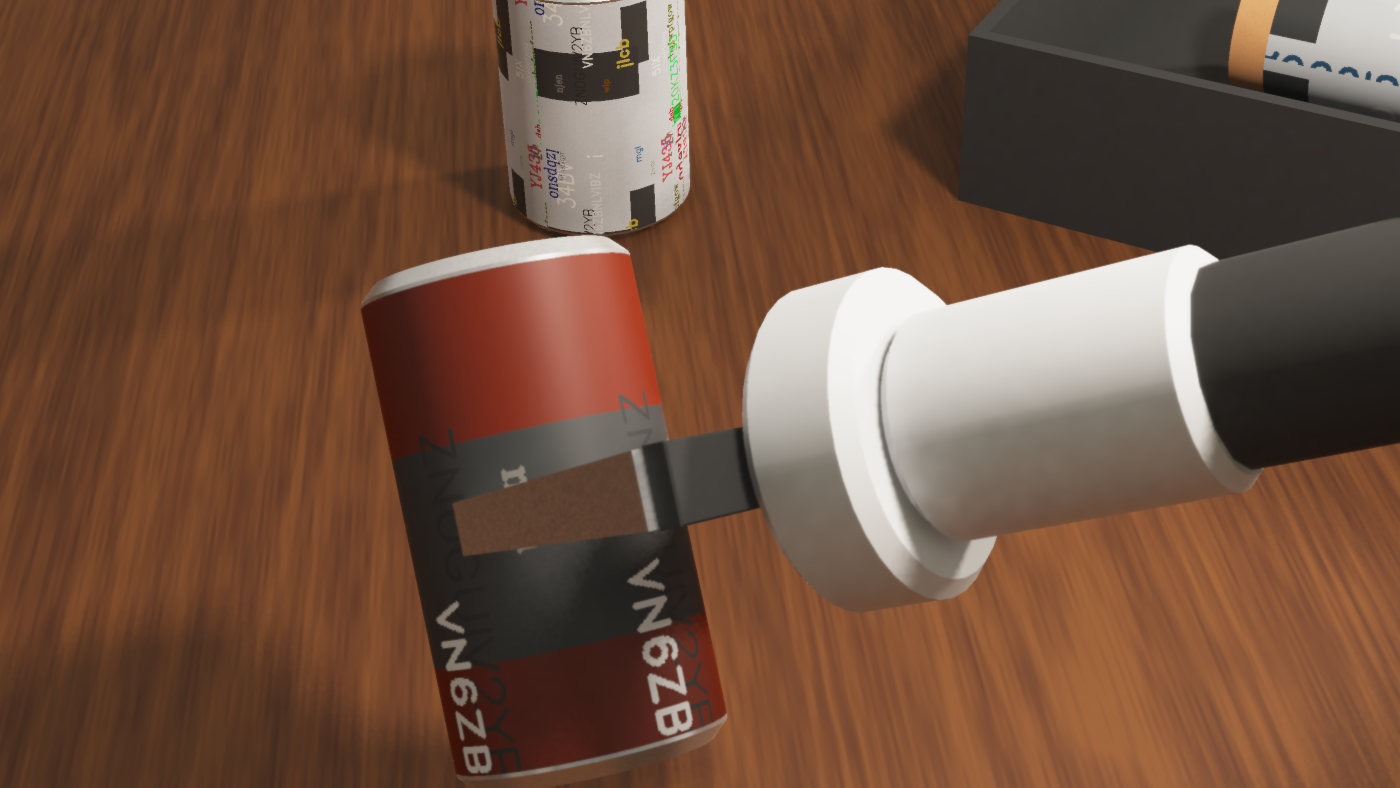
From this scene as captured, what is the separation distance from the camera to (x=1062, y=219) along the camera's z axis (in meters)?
0.805

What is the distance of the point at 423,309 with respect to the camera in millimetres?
457

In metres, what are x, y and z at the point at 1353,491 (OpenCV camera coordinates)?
(0.219, 0.033, 0.675)

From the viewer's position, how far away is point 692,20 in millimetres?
958

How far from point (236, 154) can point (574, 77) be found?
18.8 centimetres

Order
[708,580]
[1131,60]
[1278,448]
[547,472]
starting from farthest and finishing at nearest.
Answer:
[1131,60], [708,580], [547,472], [1278,448]

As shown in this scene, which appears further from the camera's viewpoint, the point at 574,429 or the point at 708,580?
the point at 708,580

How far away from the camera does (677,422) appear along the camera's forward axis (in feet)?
2.339

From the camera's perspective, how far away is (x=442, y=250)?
0.805 metres

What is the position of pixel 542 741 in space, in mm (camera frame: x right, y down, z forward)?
(-35, 78, 451)

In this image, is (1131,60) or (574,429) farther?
(1131,60)

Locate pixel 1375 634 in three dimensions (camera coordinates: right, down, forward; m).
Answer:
(0.208, 0.074, 0.621)

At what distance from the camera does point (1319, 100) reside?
853 mm

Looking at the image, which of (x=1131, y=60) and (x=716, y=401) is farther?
(x=1131, y=60)

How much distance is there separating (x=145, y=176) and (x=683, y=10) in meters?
0.248

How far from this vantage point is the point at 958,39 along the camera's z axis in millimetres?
936

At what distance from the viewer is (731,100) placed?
89.6 cm

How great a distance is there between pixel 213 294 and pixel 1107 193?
351 mm

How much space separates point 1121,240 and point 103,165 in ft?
1.407

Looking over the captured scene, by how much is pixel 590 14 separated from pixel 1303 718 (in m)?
0.354

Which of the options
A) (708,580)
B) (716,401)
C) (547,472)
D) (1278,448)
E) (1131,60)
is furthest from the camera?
(1131,60)

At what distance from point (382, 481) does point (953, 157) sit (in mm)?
299

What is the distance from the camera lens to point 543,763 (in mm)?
450
